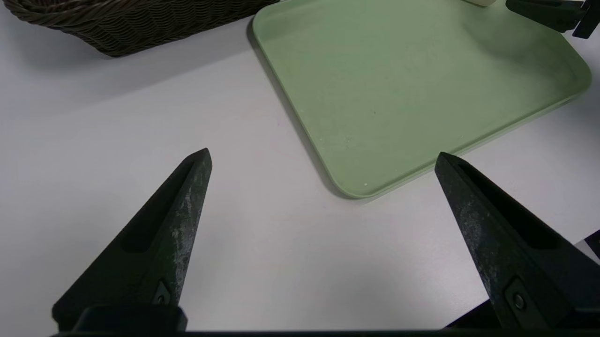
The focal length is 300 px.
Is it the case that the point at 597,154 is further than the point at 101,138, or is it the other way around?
the point at 597,154

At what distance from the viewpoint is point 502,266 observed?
83 mm

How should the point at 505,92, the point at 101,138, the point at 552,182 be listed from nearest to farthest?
the point at 101,138 → the point at 552,182 → the point at 505,92

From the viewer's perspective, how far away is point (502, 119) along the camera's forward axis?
36.5cm

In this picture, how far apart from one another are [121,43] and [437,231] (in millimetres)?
396

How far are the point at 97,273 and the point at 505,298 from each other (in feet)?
0.342

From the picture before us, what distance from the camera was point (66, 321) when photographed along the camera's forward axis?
0.060m

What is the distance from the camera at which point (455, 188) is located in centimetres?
11.0

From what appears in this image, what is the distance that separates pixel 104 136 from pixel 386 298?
33.4cm

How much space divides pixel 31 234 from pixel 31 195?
0.038 metres

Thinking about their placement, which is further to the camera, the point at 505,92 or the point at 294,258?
the point at 505,92

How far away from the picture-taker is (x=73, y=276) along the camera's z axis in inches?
10.83

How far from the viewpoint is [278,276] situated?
0.950ft

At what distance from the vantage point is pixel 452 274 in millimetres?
303

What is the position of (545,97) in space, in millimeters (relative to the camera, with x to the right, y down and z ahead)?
(313, -94, 380)

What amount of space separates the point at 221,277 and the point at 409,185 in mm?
217

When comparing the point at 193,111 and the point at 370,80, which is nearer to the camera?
the point at 193,111

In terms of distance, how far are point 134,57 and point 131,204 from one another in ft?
0.581

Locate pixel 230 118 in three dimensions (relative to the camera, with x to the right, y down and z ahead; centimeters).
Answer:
(-7.7, -5.8, 33.8)

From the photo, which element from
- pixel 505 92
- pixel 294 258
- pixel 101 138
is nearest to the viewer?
pixel 294 258

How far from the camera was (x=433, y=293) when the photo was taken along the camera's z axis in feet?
0.970

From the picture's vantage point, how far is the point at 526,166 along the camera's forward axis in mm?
349

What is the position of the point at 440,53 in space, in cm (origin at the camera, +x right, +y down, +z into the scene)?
(18.3, -15.2, 38.9)
